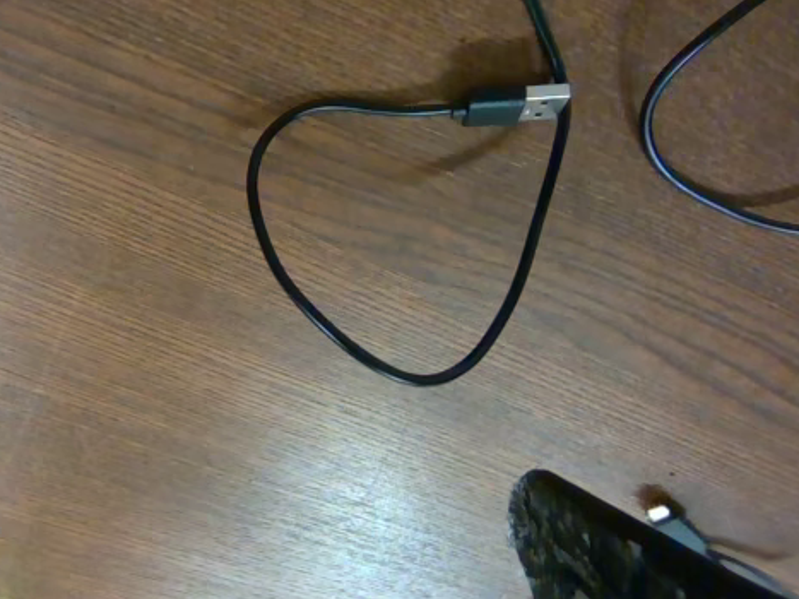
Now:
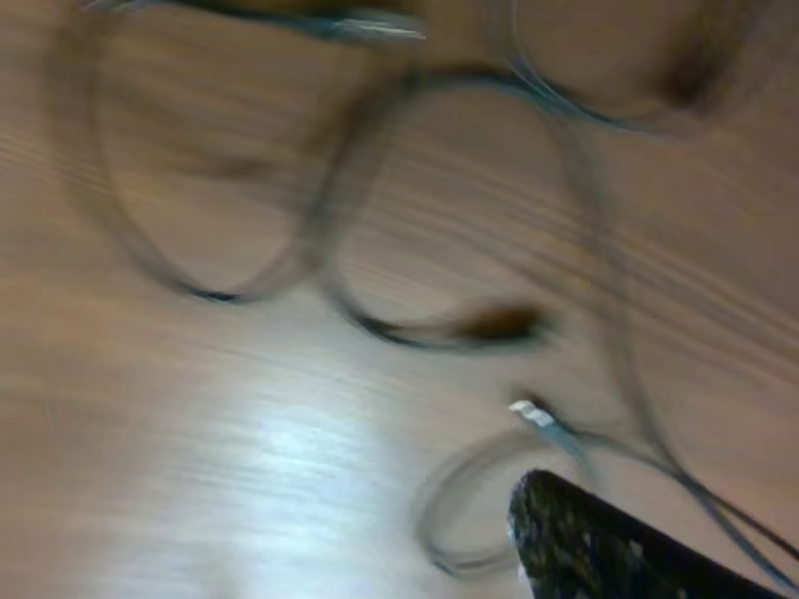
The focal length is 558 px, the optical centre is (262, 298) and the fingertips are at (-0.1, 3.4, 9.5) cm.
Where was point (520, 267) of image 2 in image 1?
[671, 358]
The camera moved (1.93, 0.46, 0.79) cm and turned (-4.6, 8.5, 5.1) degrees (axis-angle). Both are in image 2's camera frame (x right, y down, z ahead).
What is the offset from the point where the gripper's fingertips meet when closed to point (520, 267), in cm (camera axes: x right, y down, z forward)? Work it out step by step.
Same point in image 1: (671, 358)
Lens distortion: small, but the parallax is too slight for a reliable depth
Depth by eye ≈ 22.7 cm
Right of the camera = (x - centre x) × depth / focal length = (520 - 262) × 22.7 / 558 = 10.5 cm
Down from the camera = (y - centre y) × depth / focal length = (267 - 298) × 22.7 / 558 = -1.3 cm
Offset = (right, down, depth) - fingertips = (10.5, -1.3, 22.7) - (-0.1, 3.4, 9.5) = (10.6, -4.7, 13.2) cm
Between the fingers? no
